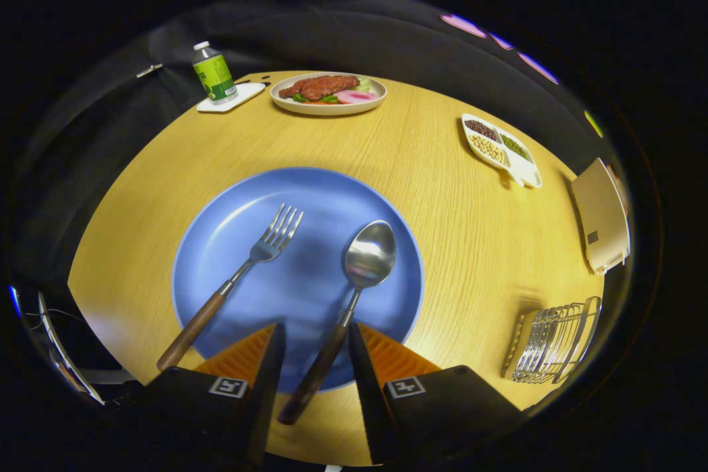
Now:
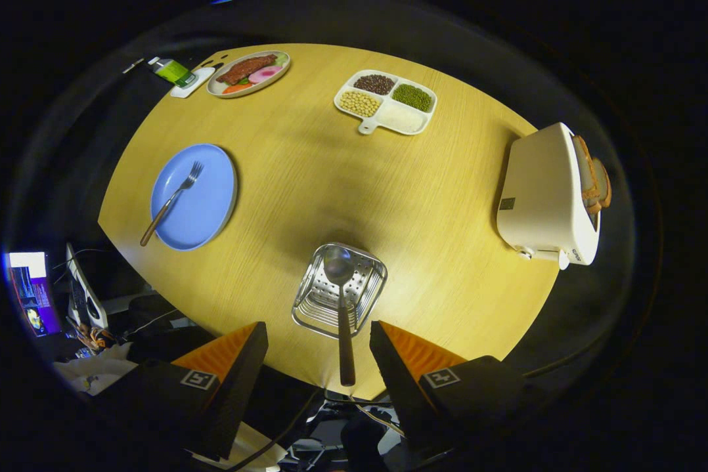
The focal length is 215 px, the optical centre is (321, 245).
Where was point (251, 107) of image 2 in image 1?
[361, 133]
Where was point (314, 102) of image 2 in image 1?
[442, 142]
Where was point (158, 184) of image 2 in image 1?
[196, 235]
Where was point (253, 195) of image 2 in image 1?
[434, 266]
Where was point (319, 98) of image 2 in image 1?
[443, 137]
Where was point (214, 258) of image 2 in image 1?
hidden
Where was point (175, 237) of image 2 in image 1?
hidden
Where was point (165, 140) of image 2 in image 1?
[197, 163]
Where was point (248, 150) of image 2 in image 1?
[393, 190]
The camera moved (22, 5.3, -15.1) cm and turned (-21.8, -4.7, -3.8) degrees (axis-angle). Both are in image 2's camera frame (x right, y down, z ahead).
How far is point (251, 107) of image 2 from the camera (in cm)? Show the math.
Same point in image 1: (361, 133)
Lens distortion: too large to triangulate
Depth by eye ≈ 31.6 cm
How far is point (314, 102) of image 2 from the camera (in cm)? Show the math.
Same point in image 1: (442, 142)
Lens distortion: too large to triangulate
Depth by eye ≈ 29.9 cm
